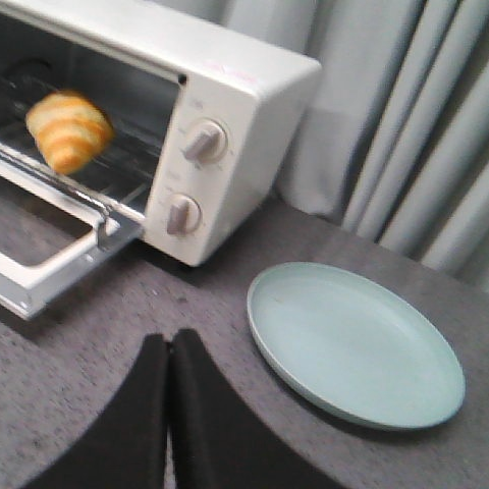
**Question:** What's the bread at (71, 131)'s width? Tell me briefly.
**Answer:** Looks like 7.1 cm.

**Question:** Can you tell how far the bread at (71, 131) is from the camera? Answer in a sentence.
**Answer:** The bread at (71, 131) sits about 47.0 cm away.

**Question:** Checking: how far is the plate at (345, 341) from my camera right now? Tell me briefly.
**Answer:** About 47.7 cm.

